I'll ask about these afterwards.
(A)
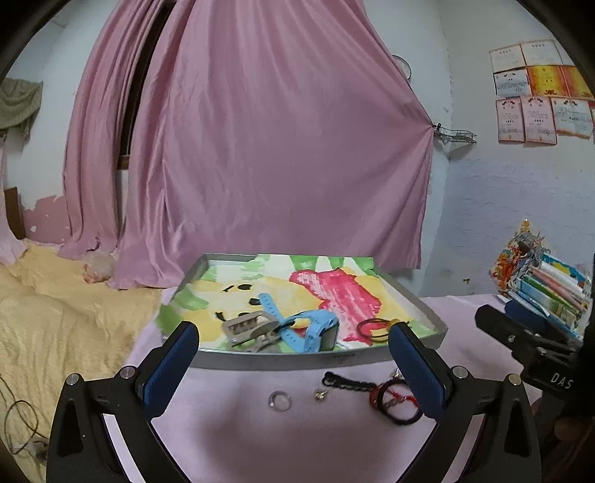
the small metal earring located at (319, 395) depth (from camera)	18.5 cm
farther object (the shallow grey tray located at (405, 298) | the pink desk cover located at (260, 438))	the shallow grey tray
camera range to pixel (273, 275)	41.1 cm
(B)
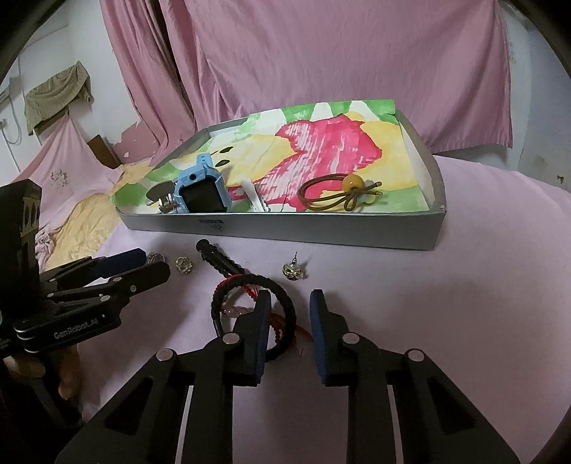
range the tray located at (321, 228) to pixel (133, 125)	210.5 cm
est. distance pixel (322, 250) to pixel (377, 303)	5.4 cm
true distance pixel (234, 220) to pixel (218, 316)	6.7 cm
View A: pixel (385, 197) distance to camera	107.8 cm
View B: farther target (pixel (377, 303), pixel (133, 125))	pixel (133, 125)
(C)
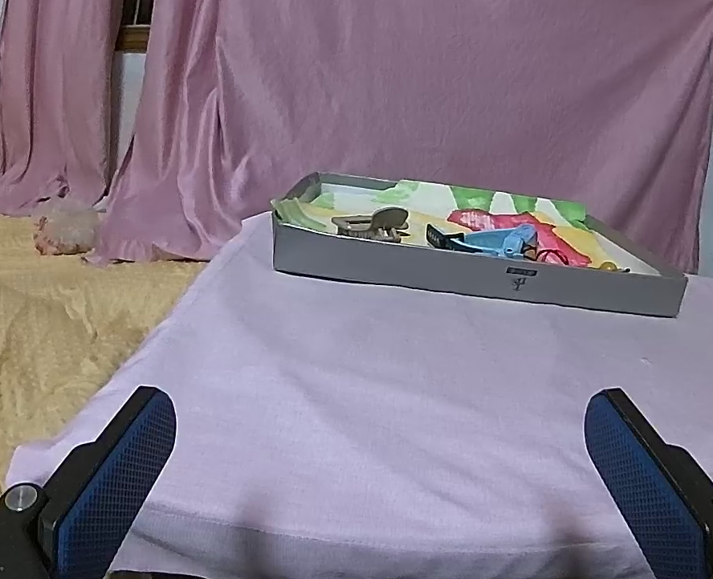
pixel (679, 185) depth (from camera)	115.7 cm
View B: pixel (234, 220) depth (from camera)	15.3 cm
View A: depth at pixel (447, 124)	105.4 cm
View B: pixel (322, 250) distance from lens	15.2 cm
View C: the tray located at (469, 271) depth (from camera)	34.8 cm
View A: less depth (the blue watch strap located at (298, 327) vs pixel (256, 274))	the blue watch strap located at (298, 327)
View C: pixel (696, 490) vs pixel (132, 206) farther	pixel (132, 206)
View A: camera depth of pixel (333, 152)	99.1 cm
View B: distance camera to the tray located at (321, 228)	13.8 cm
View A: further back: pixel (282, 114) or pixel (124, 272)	pixel (282, 114)
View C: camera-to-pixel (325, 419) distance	20.7 cm
